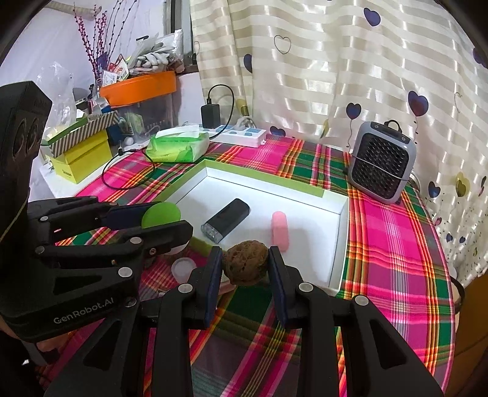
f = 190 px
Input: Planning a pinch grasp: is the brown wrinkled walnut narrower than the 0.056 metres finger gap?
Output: yes
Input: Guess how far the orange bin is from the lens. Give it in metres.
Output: 0.395 metres
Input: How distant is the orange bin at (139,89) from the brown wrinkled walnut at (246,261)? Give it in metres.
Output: 0.546 metres
